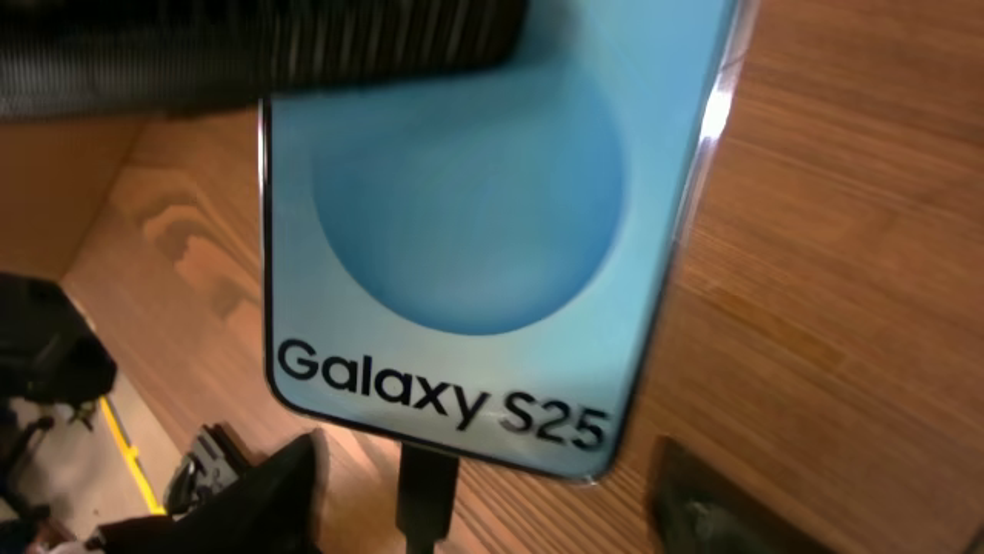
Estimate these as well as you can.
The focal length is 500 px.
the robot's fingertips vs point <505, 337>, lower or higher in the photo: lower
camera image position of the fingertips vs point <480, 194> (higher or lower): lower
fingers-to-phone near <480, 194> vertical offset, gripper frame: 49 millimeters up
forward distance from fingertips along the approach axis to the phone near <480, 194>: 7 millimeters
